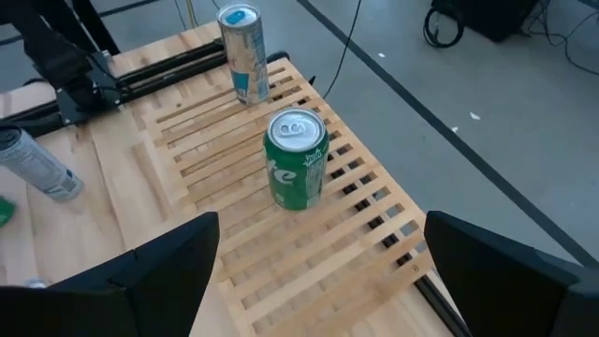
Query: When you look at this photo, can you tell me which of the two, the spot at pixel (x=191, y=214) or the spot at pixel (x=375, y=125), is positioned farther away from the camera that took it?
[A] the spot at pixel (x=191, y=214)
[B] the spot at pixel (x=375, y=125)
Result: B
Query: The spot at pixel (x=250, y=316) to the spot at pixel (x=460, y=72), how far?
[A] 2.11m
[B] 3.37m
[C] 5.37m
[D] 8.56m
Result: A
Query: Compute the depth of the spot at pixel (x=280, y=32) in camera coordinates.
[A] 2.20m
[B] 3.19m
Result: A
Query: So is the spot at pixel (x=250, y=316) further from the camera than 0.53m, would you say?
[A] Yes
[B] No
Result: B
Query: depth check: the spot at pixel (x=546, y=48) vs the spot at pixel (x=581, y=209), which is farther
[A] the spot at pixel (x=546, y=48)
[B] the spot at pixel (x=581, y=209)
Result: A
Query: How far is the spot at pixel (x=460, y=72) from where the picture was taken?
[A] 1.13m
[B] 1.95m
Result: B
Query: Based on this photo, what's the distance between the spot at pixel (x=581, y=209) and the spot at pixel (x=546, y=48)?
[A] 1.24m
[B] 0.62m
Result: A
